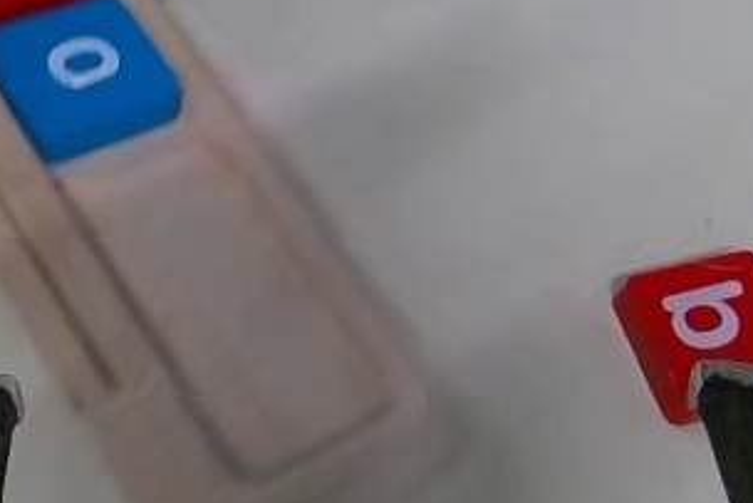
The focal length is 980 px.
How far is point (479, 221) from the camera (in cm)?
21.3
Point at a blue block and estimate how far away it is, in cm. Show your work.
Position in the image: (82, 78)
Edges: (7, 103), (153, 49)
Apparent span = √((153 - 7)² + (103 - 49)²) = 156 px
Actual span ≈ 3.4 cm
Depth = focal length · actual span / apparent span = 980 · 3.4 / 156 = 21.4 cm
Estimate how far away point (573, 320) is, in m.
0.205
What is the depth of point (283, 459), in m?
0.184
